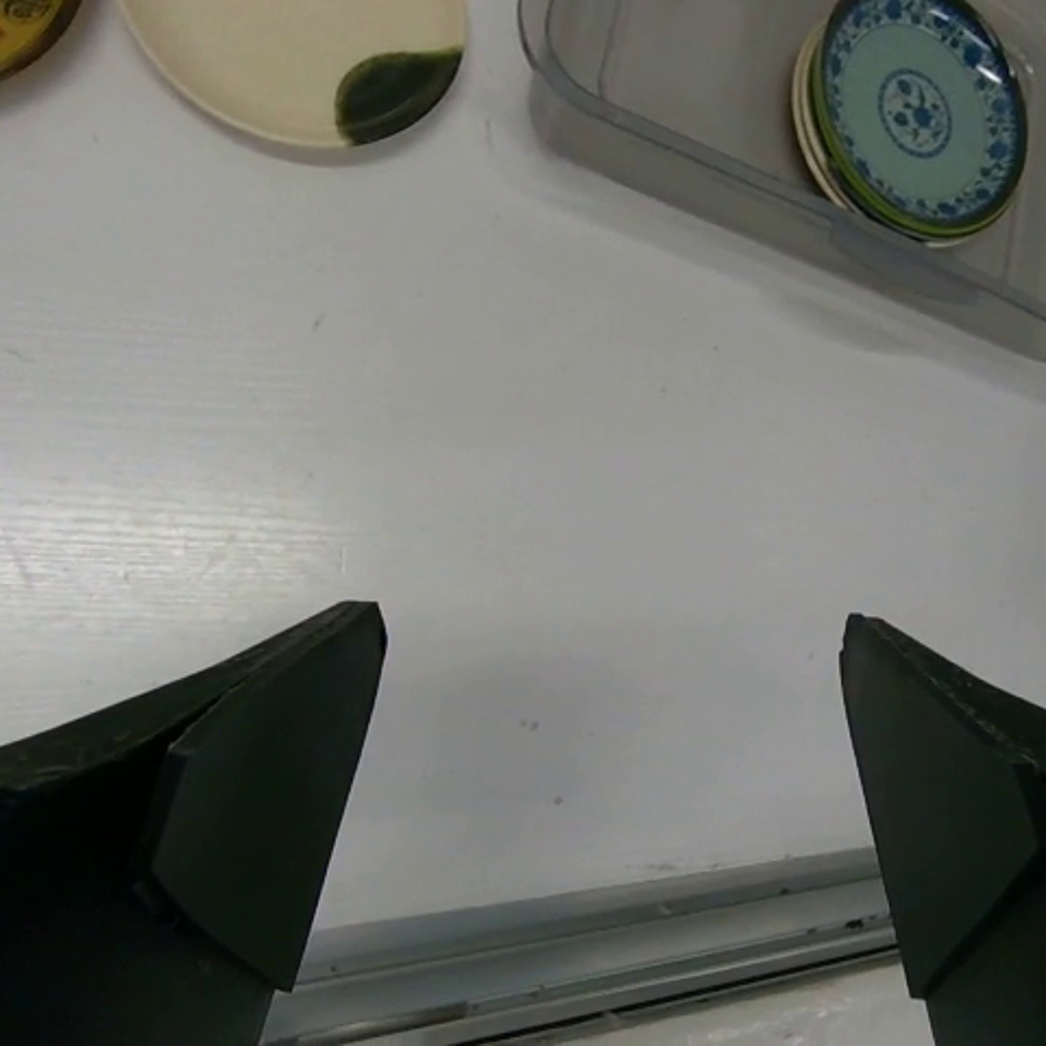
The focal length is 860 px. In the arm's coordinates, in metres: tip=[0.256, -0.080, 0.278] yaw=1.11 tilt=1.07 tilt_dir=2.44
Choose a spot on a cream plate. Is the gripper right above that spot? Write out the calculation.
Cream plate: at (323, 75)
Where the gripper would land: (393, 639)
Offset right in the picture ≈ -0.047 m
Offset up in the picture ≈ 0.260 m
Picture right, in the arm's axes = (cos(yaw), sin(yaw)) = (cos(1.11), sin(1.11)) = (0.445, 0.896)
Picture up, in the arm's axes = (-sin(yaw), cos(yaw)) = (-0.896, 0.445)
Move = offset right × picture right + offset up × picture up = -0.047 × (0.445, 0.896) + 0.260 × (-0.896, 0.445) = (-0.254, 0.074) m
Goal = tip + move = (0.256, -0.080) + (-0.254, 0.074) = (0.002, -0.006) m
Length of the move = √((-0.254)² + 0.074²) = 0.265 m
Lined up (within 0.02 m)? 0.265 ≥ 0.02, so no
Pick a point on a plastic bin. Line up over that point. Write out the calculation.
Plastic bin: at (663, 92)
Where the gripper would land: (393, 639)
Offset right in the picture ≈ 0.129 m
Offset up in the picture ≈ 0.302 m
Picture right, in the arm's axes = (cos(yaw), sin(yaw)) = (cos(1.11), sin(1.11)) = (0.445, 0.896)
Picture up, in the arm's axes = (-sin(yaw), cos(yaw)) = (-0.896, 0.445)
Move = offset right × picture right + offset up × picture up = 0.129 × (0.445, 0.896) + 0.302 × (-0.896, 0.445) = (-0.213, 0.250) m
Goal = tip + move = (0.256, -0.080) + (-0.213, 0.250) = (0.043, 0.170) m
Length of the move = √((-0.213)² + 0.250²) = 0.328 m
Lined up before moving (within 0.02 m)? 0.328 ≥ 0.02, so no
